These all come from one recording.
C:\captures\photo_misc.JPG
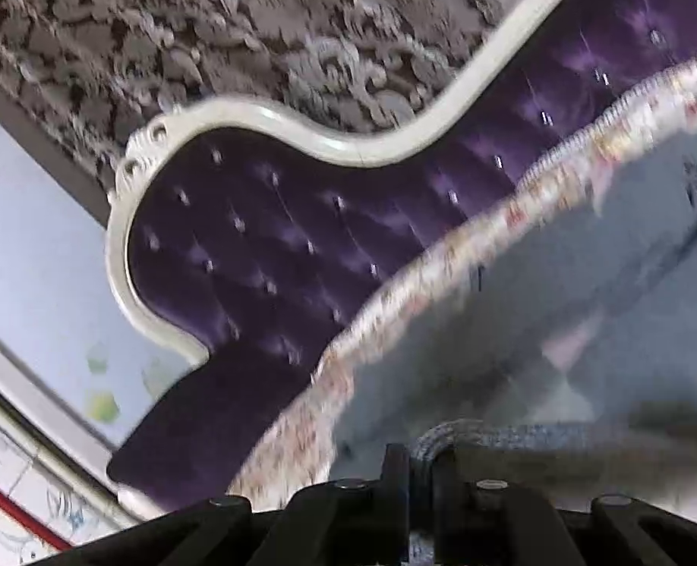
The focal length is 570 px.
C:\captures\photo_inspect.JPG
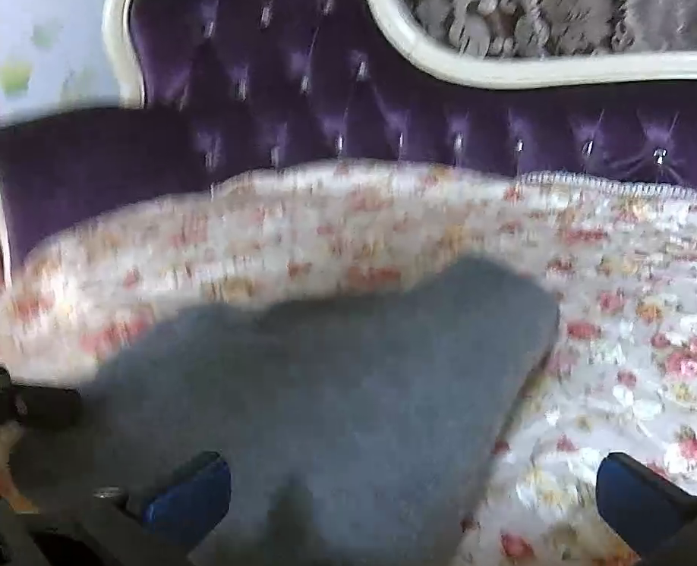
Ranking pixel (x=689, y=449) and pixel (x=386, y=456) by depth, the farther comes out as pixel (x=689, y=449).
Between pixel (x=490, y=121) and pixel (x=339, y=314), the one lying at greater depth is pixel (x=490, y=121).
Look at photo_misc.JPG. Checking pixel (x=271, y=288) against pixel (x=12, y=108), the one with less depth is pixel (x=271, y=288).
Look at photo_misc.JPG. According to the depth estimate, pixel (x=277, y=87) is 894 mm from the camera.
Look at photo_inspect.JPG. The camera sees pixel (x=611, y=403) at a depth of 254 mm.
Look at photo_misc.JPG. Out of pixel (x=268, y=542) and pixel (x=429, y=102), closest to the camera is pixel (x=268, y=542).
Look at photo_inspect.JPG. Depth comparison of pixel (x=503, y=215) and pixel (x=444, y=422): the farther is pixel (x=503, y=215).
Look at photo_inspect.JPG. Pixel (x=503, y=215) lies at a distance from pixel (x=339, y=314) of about 313 mm.
